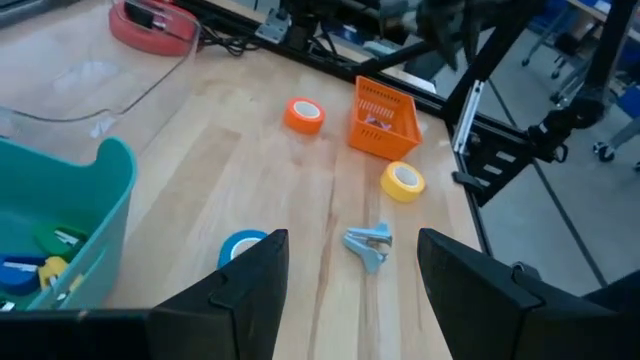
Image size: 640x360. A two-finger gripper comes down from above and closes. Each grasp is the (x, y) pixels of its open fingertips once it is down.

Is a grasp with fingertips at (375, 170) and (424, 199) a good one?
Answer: Yes

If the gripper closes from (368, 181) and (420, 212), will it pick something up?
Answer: No

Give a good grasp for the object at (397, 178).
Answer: [[377, 169], [422, 201]]

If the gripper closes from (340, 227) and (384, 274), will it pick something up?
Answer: Yes

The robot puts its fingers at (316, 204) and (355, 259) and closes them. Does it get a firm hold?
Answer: No

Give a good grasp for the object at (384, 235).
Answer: [[350, 220], [392, 276]]

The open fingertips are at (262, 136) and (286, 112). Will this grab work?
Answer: No

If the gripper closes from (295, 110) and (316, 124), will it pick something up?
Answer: No

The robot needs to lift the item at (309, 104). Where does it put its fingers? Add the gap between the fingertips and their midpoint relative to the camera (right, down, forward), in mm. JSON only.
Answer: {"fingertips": [[279, 109], [326, 128]], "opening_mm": 80, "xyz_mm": [-31, -101, 513]}

